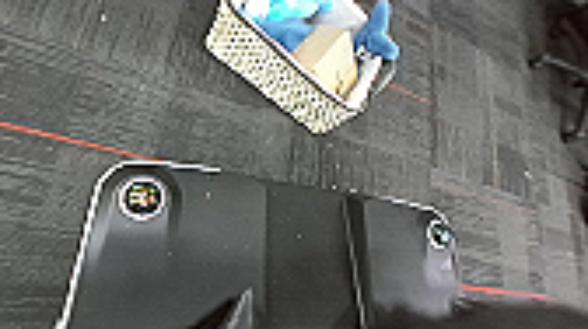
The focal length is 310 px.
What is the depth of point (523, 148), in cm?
138.6
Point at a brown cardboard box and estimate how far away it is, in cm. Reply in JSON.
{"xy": [323, 54], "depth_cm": 70.5}
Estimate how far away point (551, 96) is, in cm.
161.5
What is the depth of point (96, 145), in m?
0.63
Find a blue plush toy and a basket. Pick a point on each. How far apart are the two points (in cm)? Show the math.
Blue plush toy: pixel (372, 40), depth ~ 80.5 cm
Basket: pixel (239, 43), depth ~ 71.5 cm
Offset across the image ~ 33.1 cm
Depth offset = 80.5 - 71.5 = 9.0 cm
Straight-line distance = sqrt(offset across the image**2 + depth offset**2) = sqrt(33.1**2 + 9.0**2) = 34.3 cm
